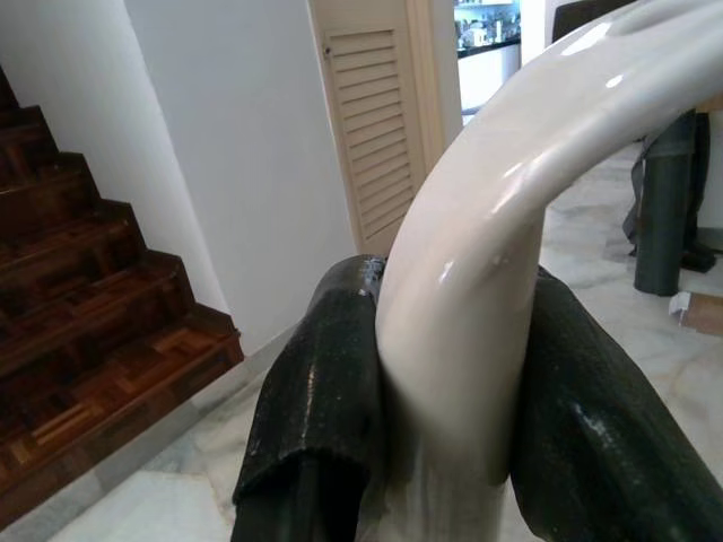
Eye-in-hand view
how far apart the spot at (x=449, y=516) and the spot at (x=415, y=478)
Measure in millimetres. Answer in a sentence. The straight-line distance between the spot at (x=449, y=516) and the spot at (x=415, y=478) is 10 millimetres.
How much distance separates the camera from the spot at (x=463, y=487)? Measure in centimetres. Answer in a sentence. The spot at (x=463, y=487) has a depth from the camera of 6.8 centimetres.
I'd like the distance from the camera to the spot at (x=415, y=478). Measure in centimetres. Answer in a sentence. Measured from the camera, the spot at (x=415, y=478) is 6.7 centimetres away.
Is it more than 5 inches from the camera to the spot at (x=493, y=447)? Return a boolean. false
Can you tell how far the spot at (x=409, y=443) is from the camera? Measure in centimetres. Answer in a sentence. Looking through the camera, the spot at (x=409, y=443) is about 6.4 centimetres away.
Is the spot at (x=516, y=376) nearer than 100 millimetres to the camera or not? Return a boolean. true
